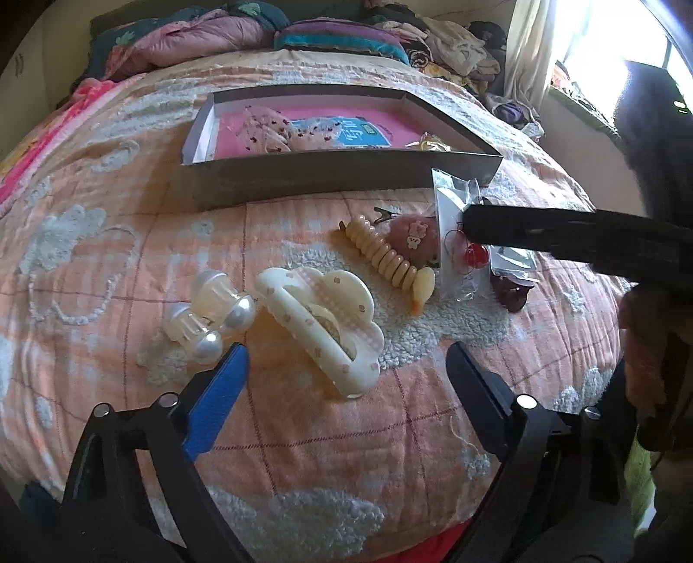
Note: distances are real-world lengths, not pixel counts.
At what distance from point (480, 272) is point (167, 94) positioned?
623 mm

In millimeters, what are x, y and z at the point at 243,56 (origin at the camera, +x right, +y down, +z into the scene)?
(-386, -827, 695)

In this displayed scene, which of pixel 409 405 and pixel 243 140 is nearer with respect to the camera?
pixel 409 405

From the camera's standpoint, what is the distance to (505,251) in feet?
0.591

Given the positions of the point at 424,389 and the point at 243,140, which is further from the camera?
the point at 243,140

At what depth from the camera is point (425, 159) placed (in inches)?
8.03

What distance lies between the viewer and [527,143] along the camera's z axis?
438 mm

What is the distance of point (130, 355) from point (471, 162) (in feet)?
1.015

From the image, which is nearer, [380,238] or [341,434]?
[341,434]

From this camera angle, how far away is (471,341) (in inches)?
5.98

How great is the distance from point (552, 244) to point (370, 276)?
0.358ft

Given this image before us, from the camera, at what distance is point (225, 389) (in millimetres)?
84

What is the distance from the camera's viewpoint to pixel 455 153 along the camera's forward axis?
207mm

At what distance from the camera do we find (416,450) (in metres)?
0.114

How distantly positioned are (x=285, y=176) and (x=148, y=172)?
158 mm

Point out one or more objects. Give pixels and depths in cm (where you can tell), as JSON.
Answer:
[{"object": "box", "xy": [338, 177], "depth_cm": 19.5}, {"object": "pearl clip", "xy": [208, 315], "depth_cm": 11.2}, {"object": "cloud clip", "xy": [321, 321], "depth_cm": 12.1}, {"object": "bed", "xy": [130, 259], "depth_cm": 13.9}, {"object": "beige spiral tie", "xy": [386, 250]}, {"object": "pink puff", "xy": [416, 237], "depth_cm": 16.6}]

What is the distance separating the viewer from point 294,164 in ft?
0.566

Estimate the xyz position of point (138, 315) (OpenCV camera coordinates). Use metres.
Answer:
(-0.123, 0.023, 0.122)
